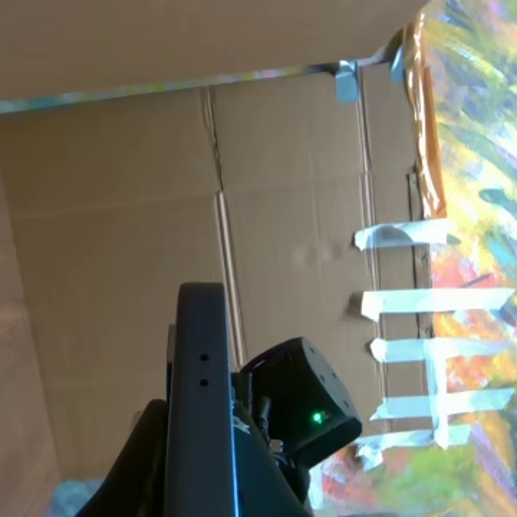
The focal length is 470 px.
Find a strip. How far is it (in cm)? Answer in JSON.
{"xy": [412, 300], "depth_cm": 99.0}
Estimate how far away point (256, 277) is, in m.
0.977
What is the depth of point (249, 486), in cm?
6.2
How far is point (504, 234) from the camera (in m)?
0.973
